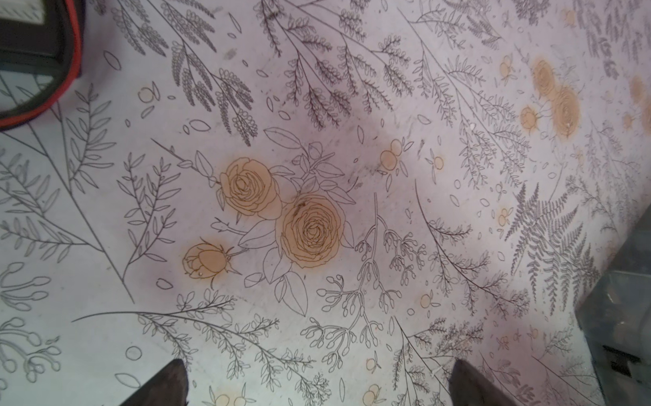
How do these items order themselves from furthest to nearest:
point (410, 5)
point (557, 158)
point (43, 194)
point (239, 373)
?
1. point (557, 158)
2. point (410, 5)
3. point (239, 373)
4. point (43, 194)

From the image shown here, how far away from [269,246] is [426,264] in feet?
0.364

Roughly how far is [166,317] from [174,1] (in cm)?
13.5

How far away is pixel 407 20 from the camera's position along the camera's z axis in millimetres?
181

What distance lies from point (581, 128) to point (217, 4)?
32.5 cm

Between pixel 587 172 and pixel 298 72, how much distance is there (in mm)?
299

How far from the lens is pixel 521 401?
229mm

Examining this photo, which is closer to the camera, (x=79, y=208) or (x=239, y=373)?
(x=79, y=208)

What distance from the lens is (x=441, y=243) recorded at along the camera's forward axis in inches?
7.55

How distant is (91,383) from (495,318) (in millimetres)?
261

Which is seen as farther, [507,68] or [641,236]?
[641,236]

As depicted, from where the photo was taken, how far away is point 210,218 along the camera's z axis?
13.0 cm

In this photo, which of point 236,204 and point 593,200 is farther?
point 593,200

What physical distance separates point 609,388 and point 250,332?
376 millimetres

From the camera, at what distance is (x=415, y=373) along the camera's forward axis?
0.181 meters

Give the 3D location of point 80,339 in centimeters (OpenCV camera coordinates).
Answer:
(-10.3, 5.4, 10.8)

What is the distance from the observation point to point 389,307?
0.566 feet

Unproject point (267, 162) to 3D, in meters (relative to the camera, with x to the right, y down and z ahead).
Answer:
(-0.031, -0.019, 0.142)

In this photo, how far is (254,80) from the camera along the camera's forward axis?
14.0cm

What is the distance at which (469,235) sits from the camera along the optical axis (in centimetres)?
20.3

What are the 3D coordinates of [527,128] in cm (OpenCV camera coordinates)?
(16.8, -5.7, 23.2)

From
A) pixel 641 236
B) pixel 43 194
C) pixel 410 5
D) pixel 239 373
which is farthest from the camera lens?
pixel 641 236

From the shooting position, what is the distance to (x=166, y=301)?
12.1cm
